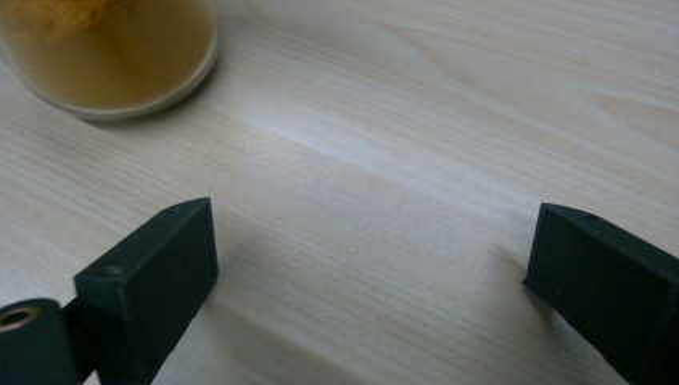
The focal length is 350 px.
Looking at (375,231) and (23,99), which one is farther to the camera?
(23,99)

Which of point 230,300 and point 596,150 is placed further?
point 596,150

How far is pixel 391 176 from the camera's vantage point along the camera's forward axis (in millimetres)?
153

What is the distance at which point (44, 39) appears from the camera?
121 millimetres

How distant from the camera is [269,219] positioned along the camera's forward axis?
0.14 meters

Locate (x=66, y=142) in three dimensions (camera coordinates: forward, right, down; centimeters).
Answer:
(16.2, -12.8, -2.3)

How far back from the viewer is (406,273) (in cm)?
13.4

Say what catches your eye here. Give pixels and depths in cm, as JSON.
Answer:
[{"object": "jar", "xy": [106, 53], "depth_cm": 13.0}]

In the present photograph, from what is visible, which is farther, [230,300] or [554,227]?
[230,300]

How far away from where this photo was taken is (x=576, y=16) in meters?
0.20

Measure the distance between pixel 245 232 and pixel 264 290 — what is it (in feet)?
0.08

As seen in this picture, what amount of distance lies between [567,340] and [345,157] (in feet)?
0.36

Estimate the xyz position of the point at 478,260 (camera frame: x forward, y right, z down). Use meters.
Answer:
(0.135, 0.054, 0.026)

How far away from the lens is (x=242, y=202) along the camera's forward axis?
148 millimetres

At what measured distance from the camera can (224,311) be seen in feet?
0.42

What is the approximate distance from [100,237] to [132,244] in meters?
0.09

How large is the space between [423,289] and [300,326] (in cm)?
4.7

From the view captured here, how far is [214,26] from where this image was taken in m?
0.17
